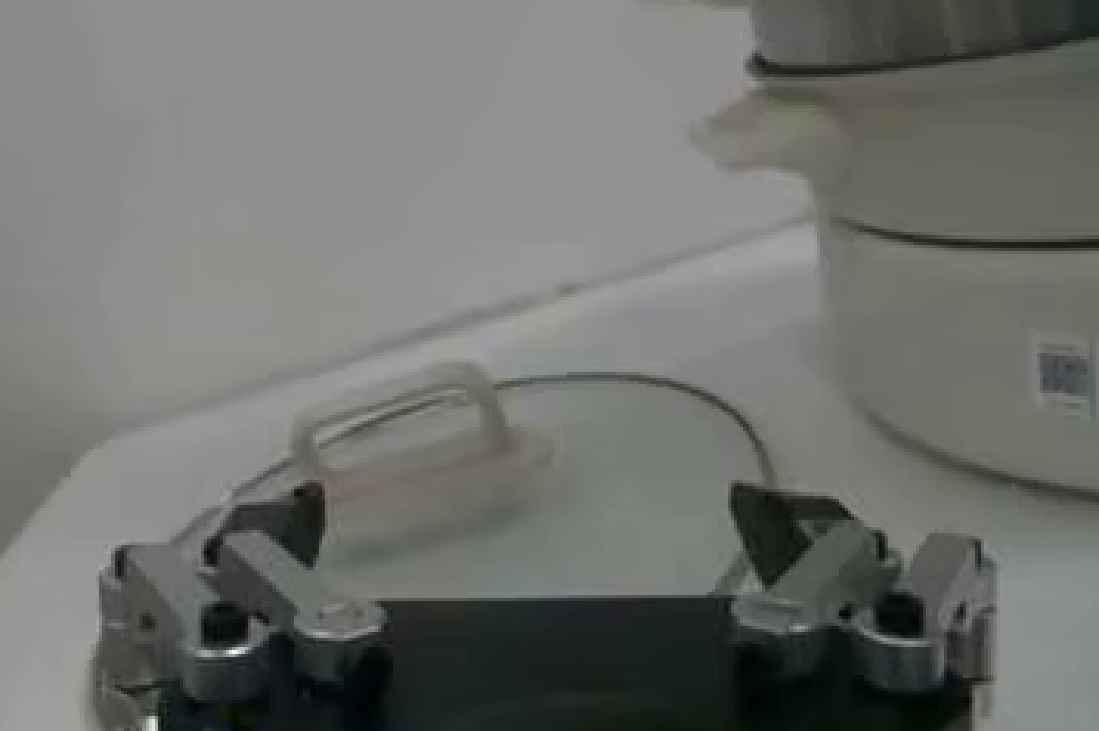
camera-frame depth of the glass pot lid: 43 centimetres.
